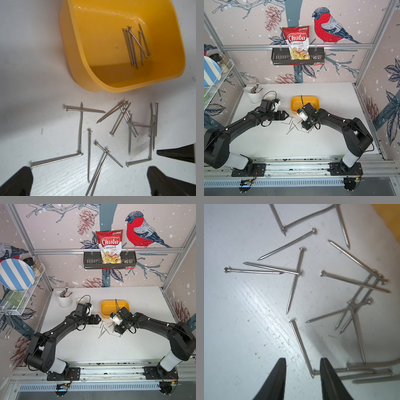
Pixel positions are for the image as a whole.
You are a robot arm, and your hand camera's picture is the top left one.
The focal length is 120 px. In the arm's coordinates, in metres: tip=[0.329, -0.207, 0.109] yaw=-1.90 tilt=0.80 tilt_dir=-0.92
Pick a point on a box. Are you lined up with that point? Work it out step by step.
Box: pixel (82, 50)
Where the gripper would land if it went straight down: (57, 149)
Offset right in the image ≈ 0.004 m
Offset up in the image ≈ 0.108 m
Image right, in the arm's axes = (cos(yaw), sin(yaw)) = (cos(-1.90), sin(-1.90)) = (-0.323, -0.946)
Image up, in the arm's axes = (-sin(yaw), cos(yaw)) = (0.946, -0.323)
Move = offset right × image right + offset up × image up = 0.004 × (-0.323, -0.946) + 0.108 × (0.946, -0.323) = (0.101, -0.039) m
Target = tip + move = (0.329, -0.207) + (0.101, -0.039) = (0.430, -0.246) m
Length of the move = √(0.101² + (-0.039)²) = 0.108 m
Lined up (within 0.02 m)? 0.108 ≥ 0.02, so no
